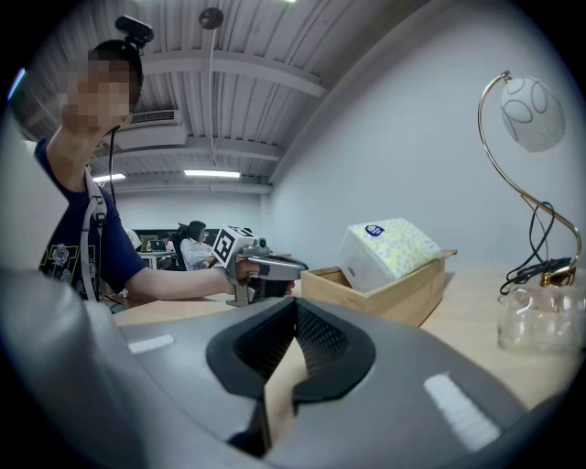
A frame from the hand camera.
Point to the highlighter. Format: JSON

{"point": null}

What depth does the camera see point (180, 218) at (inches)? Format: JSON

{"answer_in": 144.8}

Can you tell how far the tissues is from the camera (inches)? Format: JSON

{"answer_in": 5.3}

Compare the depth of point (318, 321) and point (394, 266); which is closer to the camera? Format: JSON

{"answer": "point (318, 321)"}

